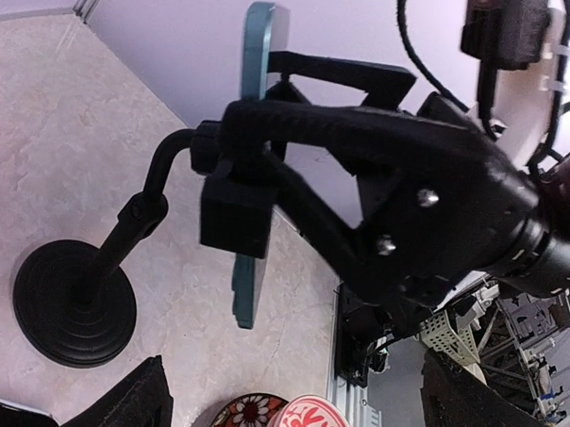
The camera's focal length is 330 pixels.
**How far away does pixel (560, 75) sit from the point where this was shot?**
8.5 cm

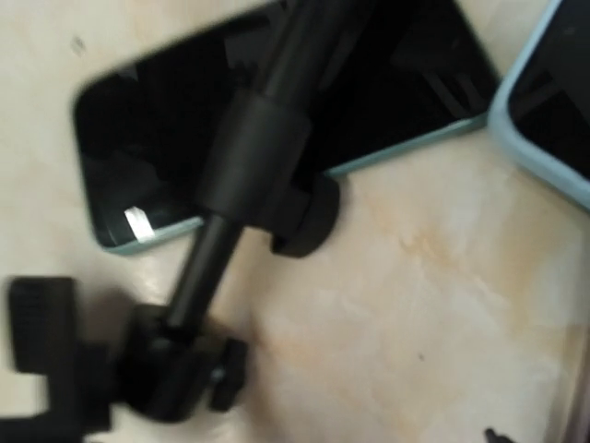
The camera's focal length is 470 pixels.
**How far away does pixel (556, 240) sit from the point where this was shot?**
13.9 cm

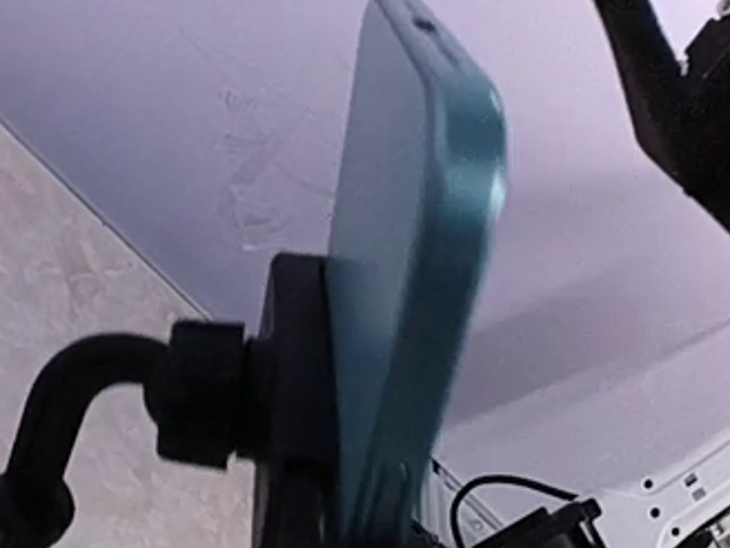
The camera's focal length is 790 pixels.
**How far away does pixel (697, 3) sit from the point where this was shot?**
50.3 cm

